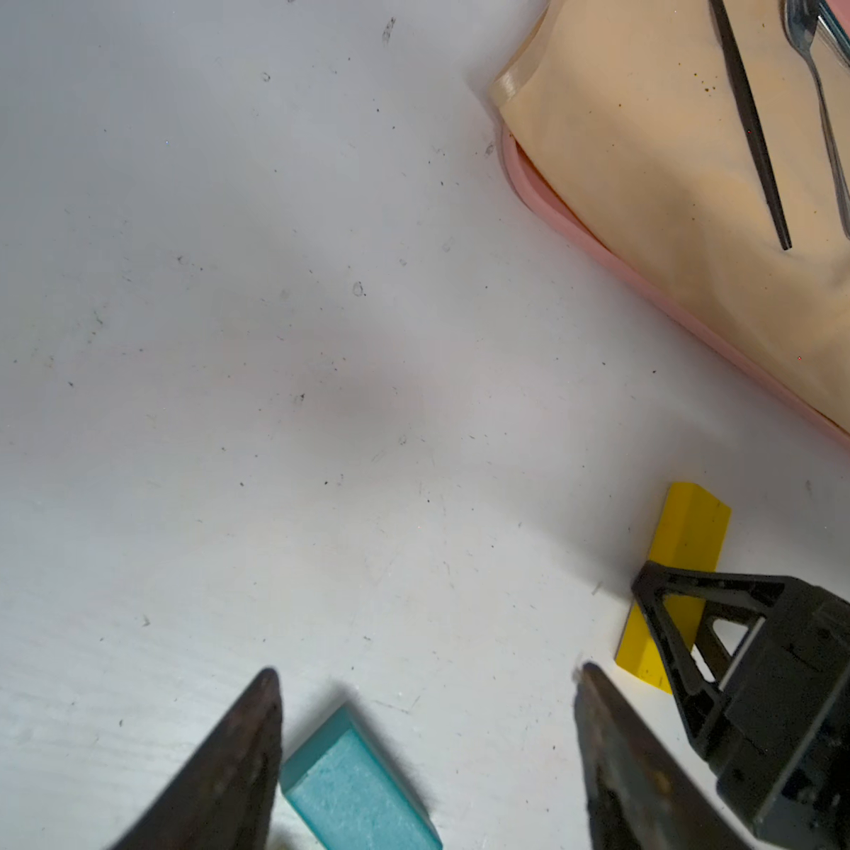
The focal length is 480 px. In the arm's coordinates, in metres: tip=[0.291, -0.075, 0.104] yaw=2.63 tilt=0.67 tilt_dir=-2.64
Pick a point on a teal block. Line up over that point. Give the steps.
Teal block: pixel (339, 786)
Where the gripper would land: (328, 580)
Error right in the picture ≈ 0.002 m
Error up in the picture ≈ -0.065 m
Picture right, in the arm's axes = (cos(yaw), sin(yaw)) = (cos(2.63), sin(2.63)) = (-0.872, 0.490)
Picture up, in the arm's axes = (-sin(yaw), cos(yaw)) = (-0.490, -0.872)
Move = error right × picture right + error up × picture up = 0.002 × (-0.872, 0.490) + (-0.065) × (-0.490, -0.872) = (0.030, 0.058) m
New position = tip + move = (0.291, -0.075) + (0.030, 0.058) = (0.321, -0.017) m
Length of the move = √(0.030² + 0.058²) = 0.065 m
Lined up before the move (within 0.02 m)? 0.065 ≥ 0.02, so no
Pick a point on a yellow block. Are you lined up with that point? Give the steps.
Yellow block: pixel (693, 523)
Where the gripper would land: (328, 580)
Error right in the picture ≈ 0.174 m
Error up in the picture ≈ 0.012 m
Picture right, in the arm's axes = (cos(yaw), sin(yaw)) = (cos(2.63), sin(2.63)) = (-0.872, 0.490)
Picture up, in the arm's axes = (-sin(yaw), cos(yaw)) = (-0.490, -0.872)
Move = error right × picture right + error up × picture up = 0.174 × (-0.872, 0.490) + 0.012 × (-0.490, -0.872) = (-0.158, 0.075) m
New position = tip + move = (0.291, -0.075) + (-0.158, 0.075) = (0.133, 0.000) m
Length of the move = √((-0.158)² + 0.075²) = 0.175 m
Lined up (within 0.02 m)? 0.175 ≥ 0.02, so no
